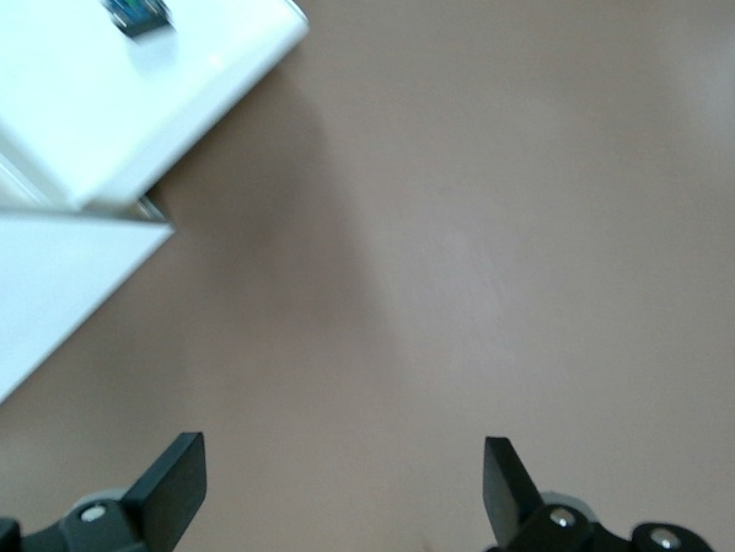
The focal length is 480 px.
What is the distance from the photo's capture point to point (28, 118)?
37.4 centimetres

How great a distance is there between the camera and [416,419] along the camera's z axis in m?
0.451

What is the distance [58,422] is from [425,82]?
1.553ft

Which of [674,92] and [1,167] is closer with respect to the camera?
[1,167]

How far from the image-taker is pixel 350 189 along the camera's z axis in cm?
43.3

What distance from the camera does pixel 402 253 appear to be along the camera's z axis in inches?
17.18

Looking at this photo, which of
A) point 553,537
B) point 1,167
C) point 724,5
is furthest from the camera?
point 724,5

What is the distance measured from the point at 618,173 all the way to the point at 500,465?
381 mm

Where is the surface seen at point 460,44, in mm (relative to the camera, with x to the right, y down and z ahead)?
(82, -205, 417)

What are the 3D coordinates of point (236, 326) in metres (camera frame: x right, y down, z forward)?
(-0.122, 0.047, 0.449)

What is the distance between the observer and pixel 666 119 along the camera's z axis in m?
0.416

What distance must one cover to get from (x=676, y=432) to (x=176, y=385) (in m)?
0.479

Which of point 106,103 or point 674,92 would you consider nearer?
point 106,103

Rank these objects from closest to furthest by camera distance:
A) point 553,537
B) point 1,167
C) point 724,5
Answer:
1. point 553,537
2. point 1,167
3. point 724,5

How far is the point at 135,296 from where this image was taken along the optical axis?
450 millimetres

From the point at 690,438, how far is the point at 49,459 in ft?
2.032

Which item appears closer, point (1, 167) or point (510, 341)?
point (1, 167)

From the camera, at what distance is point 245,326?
44.9cm

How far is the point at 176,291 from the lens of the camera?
44.8 centimetres

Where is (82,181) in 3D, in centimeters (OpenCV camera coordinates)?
(-22.3, -7.4, 37.6)

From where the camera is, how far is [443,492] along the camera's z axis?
457mm

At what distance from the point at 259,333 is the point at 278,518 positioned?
18.4cm

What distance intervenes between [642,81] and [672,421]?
0.316m
